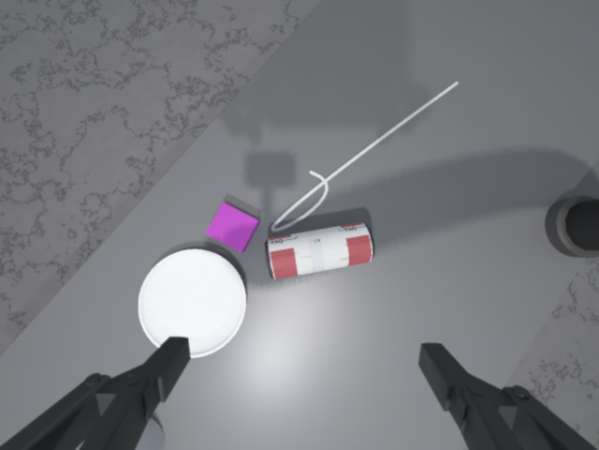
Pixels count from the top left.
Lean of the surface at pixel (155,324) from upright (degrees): 58
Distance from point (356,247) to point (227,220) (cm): 16.7
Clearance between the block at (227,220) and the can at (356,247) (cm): 2.1
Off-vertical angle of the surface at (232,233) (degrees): 90
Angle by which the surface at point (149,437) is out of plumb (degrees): 4
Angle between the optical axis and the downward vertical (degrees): 6
